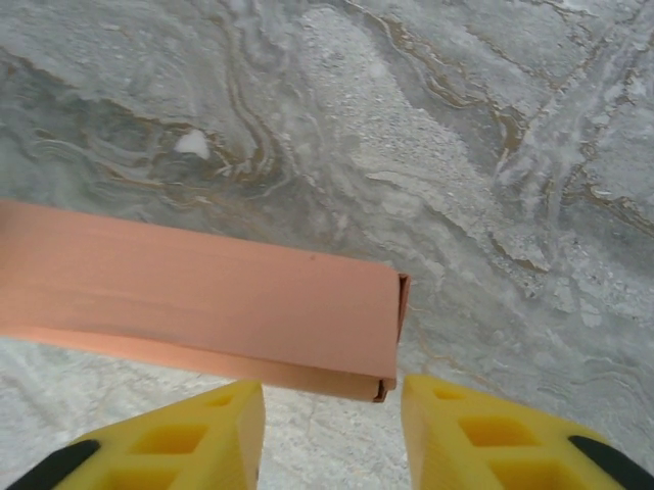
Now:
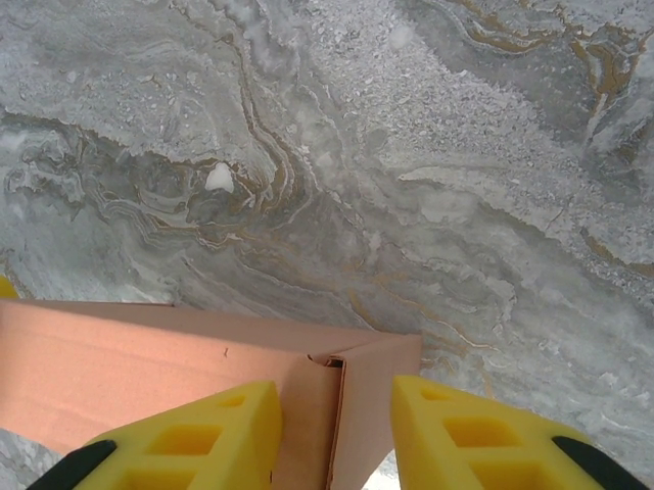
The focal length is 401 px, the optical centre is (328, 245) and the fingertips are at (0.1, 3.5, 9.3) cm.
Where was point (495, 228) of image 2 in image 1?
[434, 224]
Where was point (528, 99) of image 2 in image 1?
[462, 140]
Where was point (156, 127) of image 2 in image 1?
[120, 78]
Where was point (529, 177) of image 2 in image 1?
[460, 192]
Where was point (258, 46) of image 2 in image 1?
[248, 37]
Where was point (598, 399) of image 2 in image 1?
[491, 348]
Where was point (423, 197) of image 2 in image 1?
[384, 194]
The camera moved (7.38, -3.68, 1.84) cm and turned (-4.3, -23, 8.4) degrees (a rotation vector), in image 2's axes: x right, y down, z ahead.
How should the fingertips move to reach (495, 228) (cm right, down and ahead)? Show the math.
Same point in image 1: (434, 224)
Lens distortion: small
With the camera's turn undone = (434, 224) rotated by (4.3, 23, -8.4) degrees = (632, 153)
Disparity in x = 632 − 495 = 137 px
Pixels from centre = 632 − 328 = 304 px
Depth = (focal length × move right − pixels from centre × move ahead) / disparity = (401 × 7.38 − 304 × 1.84) / 137 = (2959.38 − 559.36) / 137 = 2400.02 / 137 = 17.5 cm
Right of the camera = (x − centre x) × depth / focal length = (495 − 328) × 17.5 / 401 = 7.3 cm
Down from the camera = (y − centre y) × depth / focal length = (228 − 245) × 17.5 / 401 = -0.7 cm
From the fingertips = (right, down, depth) − fingertips = (7.3, -0.7, 17.5) − (0.1, 3.5, 9.3) = (7.2, -4.2, 8.2) cm
Would the fingertips close on that exact spot? no
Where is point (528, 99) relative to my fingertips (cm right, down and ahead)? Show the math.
Same point in image 1: (462, 140)
Lens distortion: small
With the camera's turn undone = (462, 140) rotated by (4.3, 23, -8.4) degrees = (663, 37)
Disparity in x = 663 − 528 = 135 px
Pixels from centre = 663 − 328 = 335 px
Depth = (focal length × move right − pixels from centre × move ahead) / disparity = (401 × 7.38 − 335 × 1.84) / 135 = (2959.38 − 616.4) / 135 = 2342.98 / 135 = 17.4 cm
Right of the camera ≈ 8.9 cm
Down from the camera ≈ -6.4 cm
From the fingertips = (right, down, depth) − fingertips = (8.9, -6.4, 17.4) − (0.1, 3.5, 9.3) = (8.8, -9.9, 8.1) cm
Would the fingertips close on that exact spot? no
